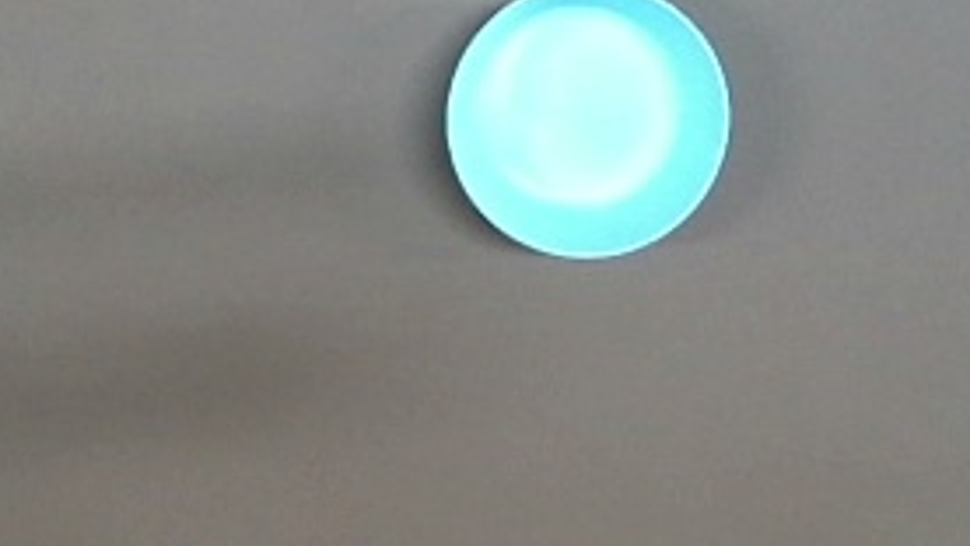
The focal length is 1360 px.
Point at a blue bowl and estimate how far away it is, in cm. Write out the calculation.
Pixel: (590, 110)
Opposite edges: (449, 119), (730, 119)
Size in pixels = 730 − 449 = 281 px
True size ≈ 12.1 cm
Distance = focal length × true size / size in pixels = 1360 × 12.1 / 281 = 58.6 cm
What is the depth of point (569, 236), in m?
0.609
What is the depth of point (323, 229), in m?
0.628
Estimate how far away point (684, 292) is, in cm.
62.6
